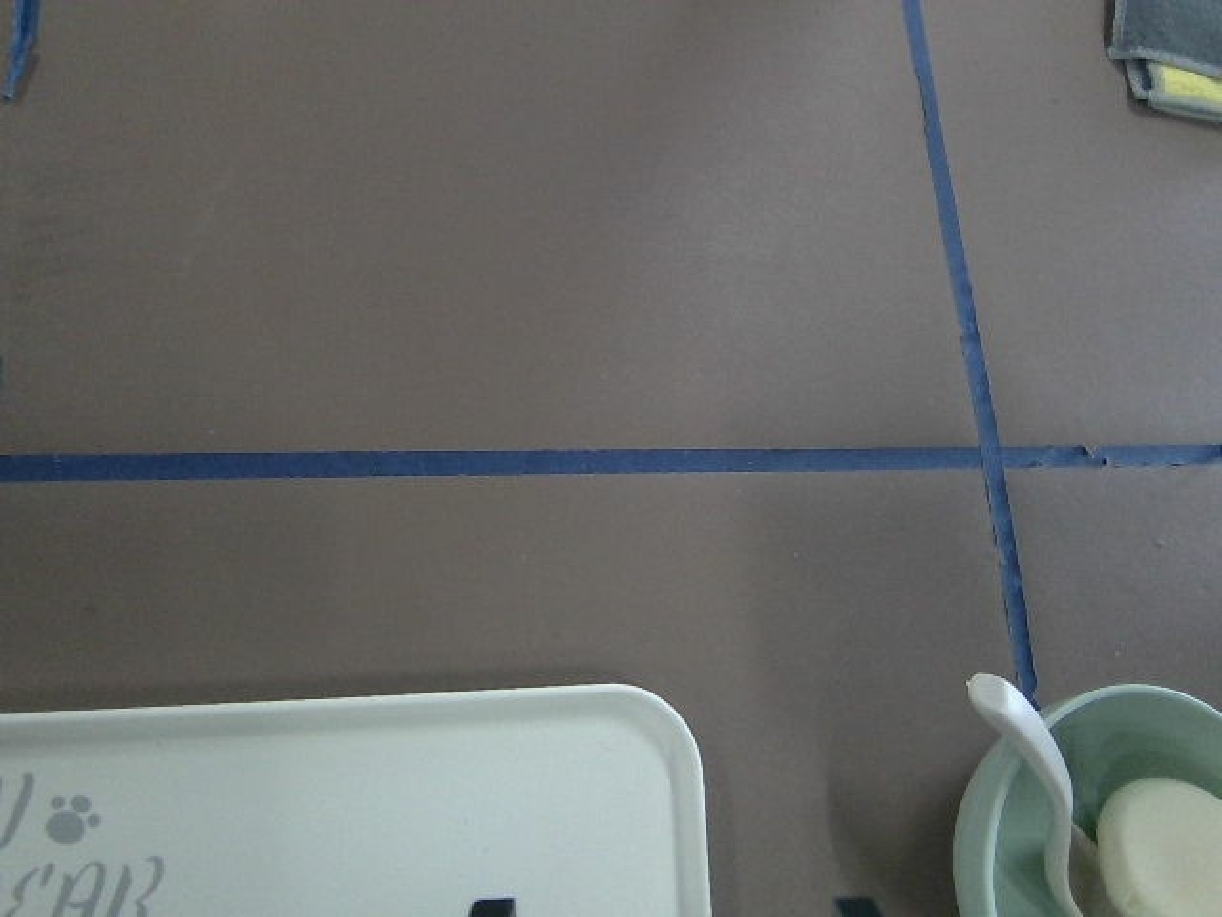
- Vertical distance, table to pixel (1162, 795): 3.1 centimetres
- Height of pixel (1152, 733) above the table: 4.1 centimetres
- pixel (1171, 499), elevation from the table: 0.0 centimetres
